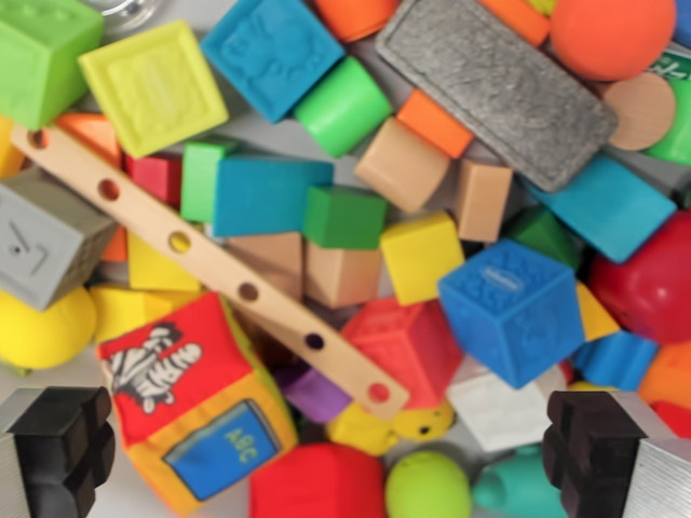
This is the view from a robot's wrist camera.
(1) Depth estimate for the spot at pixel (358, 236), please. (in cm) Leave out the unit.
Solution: 33.9
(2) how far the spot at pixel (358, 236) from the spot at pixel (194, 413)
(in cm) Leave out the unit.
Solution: 13.9
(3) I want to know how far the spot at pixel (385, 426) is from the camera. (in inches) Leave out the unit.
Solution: 15.2
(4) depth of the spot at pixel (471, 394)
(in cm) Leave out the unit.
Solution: 34.9
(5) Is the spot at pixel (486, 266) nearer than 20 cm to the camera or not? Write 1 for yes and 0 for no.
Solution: 0
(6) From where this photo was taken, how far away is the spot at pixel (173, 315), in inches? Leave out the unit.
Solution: 12.6
